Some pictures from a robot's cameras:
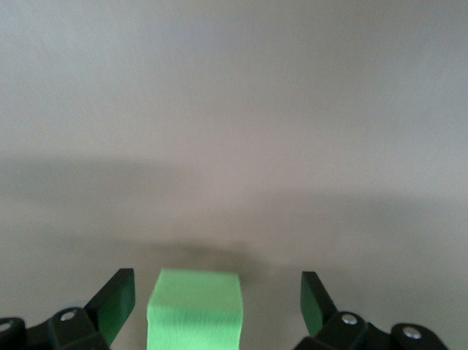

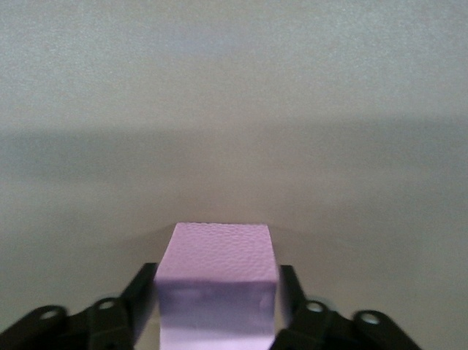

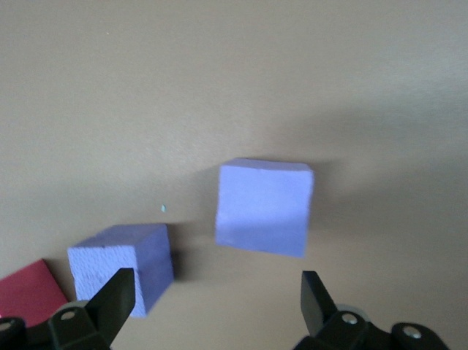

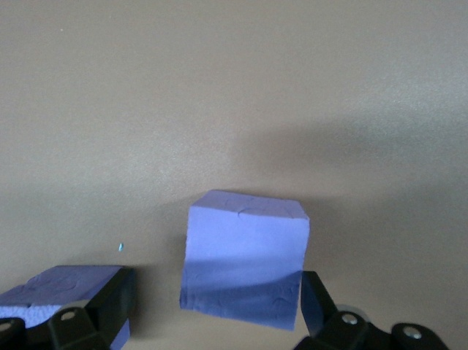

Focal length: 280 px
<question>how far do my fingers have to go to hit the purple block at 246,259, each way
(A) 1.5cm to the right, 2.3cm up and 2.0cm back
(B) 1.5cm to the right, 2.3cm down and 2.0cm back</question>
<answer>(A)</answer>
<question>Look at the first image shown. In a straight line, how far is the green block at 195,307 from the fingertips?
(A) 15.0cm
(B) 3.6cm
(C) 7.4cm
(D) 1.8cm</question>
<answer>(D)</answer>
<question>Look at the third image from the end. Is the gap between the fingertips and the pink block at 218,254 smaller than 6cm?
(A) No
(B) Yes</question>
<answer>(B)</answer>
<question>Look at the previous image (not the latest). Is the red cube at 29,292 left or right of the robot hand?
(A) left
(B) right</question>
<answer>(A)</answer>
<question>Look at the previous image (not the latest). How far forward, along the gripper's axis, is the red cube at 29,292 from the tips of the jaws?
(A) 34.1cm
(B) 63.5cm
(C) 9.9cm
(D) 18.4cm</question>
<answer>(C)</answer>
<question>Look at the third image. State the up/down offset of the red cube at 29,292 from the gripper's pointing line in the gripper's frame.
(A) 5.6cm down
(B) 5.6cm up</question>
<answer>(A)</answer>
